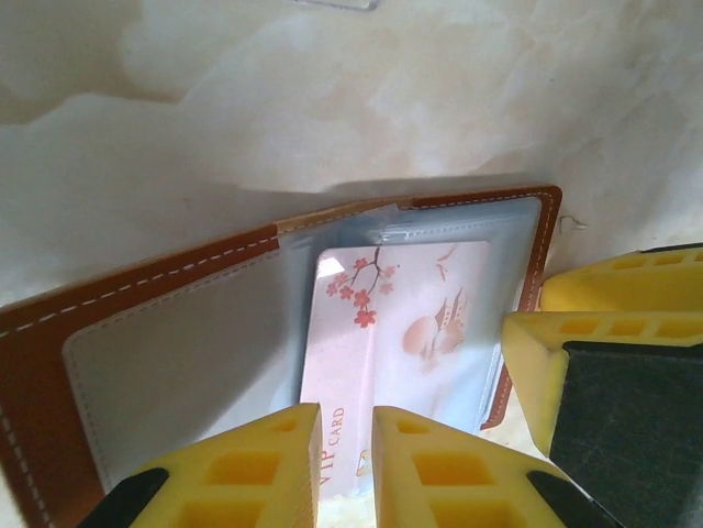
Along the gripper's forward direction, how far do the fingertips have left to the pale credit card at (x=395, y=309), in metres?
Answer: 0.030 metres.
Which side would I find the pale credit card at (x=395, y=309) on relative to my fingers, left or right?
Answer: Right.
